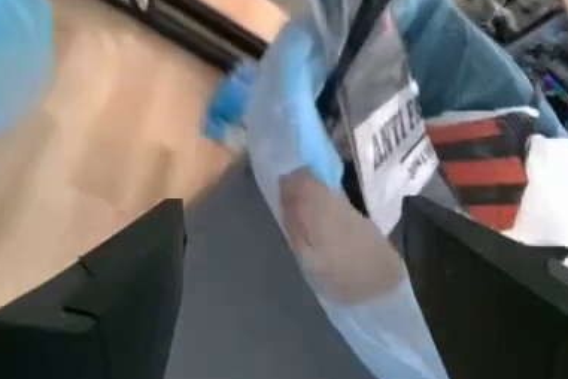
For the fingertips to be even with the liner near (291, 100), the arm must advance 5.3 cm.
